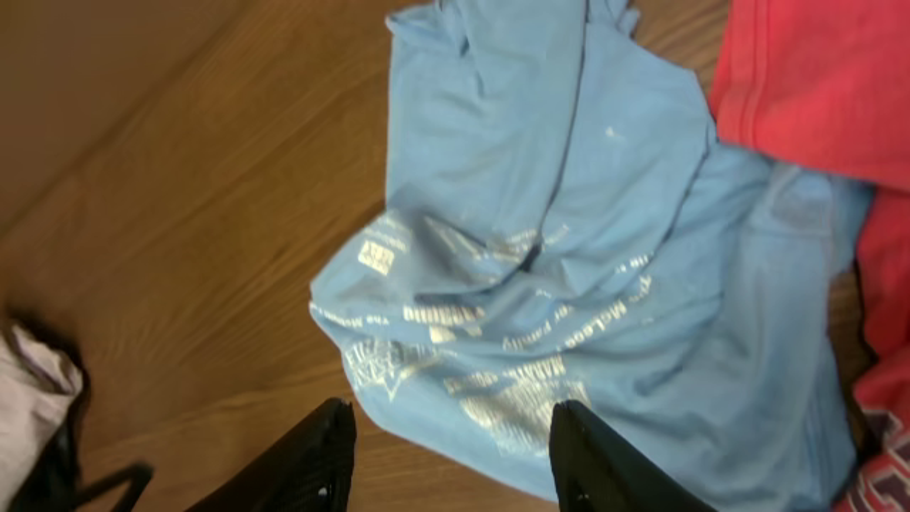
Determine if the end effector, advanced 500 millimetres along its pointing direction, would still be short of the garment @ [592, 263]. Yes or no? -> no
sideways offset the garment @ [592, 263] vs gripper -> 95 millimetres right
